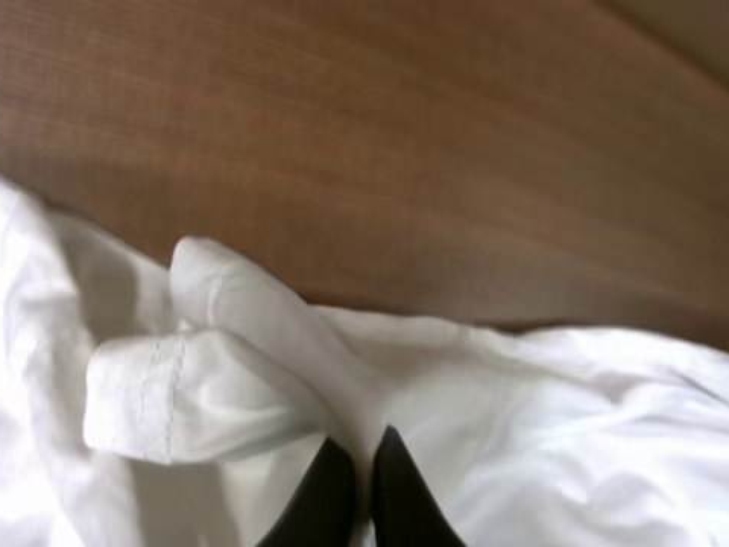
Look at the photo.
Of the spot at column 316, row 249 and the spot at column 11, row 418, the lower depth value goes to the spot at column 11, row 418.
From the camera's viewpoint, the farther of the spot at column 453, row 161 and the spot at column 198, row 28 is the spot at column 453, row 161.
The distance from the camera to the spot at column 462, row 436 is 24.6 cm.
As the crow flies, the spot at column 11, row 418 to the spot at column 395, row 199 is 17.7 cm.
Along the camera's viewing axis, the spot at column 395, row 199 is 24.2 cm out.
